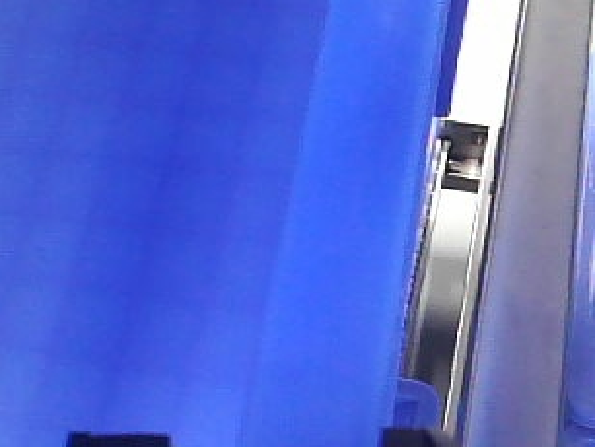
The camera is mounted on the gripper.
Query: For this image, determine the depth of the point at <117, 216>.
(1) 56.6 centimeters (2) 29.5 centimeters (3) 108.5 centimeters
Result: (2)
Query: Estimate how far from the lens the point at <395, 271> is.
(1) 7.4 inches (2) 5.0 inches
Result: (2)
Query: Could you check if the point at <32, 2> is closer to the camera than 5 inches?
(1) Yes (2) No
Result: (2)
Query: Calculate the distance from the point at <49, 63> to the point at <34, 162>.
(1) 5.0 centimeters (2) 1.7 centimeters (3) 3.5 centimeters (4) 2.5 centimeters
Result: (3)
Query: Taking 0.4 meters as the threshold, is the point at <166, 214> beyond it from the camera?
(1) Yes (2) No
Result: (2)
